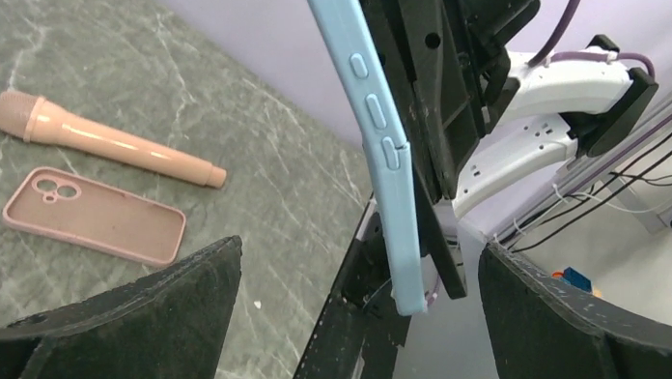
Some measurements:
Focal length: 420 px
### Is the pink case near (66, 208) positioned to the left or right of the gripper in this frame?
left

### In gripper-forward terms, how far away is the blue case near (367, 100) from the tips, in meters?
0.02 m

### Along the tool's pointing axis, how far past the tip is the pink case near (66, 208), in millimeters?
170 mm

